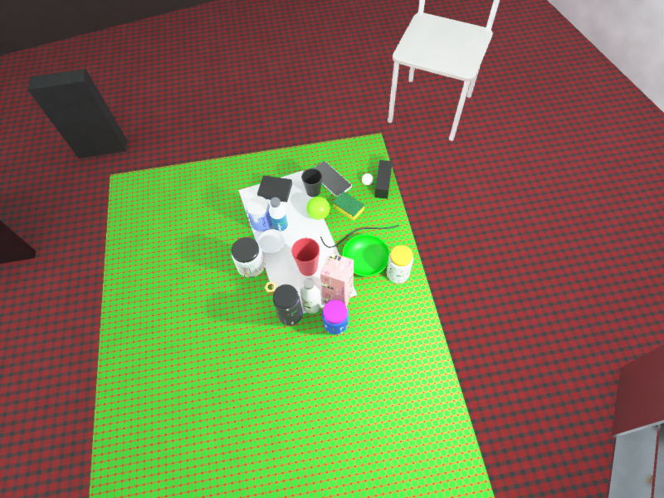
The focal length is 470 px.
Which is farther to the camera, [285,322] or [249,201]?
[249,201]

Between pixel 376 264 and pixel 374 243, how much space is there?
0.227ft

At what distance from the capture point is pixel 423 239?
2445 millimetres

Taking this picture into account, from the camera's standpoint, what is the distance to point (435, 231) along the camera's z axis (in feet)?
8.09

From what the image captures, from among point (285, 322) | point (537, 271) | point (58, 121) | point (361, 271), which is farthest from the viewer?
point (58, 121)

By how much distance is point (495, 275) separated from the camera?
7.651ft

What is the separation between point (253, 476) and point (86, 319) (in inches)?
57.89

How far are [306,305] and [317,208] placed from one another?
1.086ft

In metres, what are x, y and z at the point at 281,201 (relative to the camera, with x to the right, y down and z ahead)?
(-0.171, -0.163, 1.614)

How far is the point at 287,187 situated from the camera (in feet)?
5.29

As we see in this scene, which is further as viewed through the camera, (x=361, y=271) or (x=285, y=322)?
(x=361, y=271)

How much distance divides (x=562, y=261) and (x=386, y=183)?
127.2 centimetres

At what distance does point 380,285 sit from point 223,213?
0.58 meters

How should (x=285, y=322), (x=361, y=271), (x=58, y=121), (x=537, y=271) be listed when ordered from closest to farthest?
(x=285, y=322)
(x=361, y=271)
(x=537, y=271)
(x=58, y=121)

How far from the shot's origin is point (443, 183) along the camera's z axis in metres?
2.62

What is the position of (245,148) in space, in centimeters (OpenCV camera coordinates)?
(-50.9, -58.7, 277.8)

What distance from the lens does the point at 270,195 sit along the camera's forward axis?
5.240 feet

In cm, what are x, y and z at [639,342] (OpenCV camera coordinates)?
(139.6, 42.4, 215.0)

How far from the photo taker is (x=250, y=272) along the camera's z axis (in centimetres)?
144.3

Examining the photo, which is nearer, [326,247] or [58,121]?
[326,247]

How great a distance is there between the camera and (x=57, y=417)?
2054mm

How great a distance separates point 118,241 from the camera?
155.8 centimetres

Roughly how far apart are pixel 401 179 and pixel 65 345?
1.88m
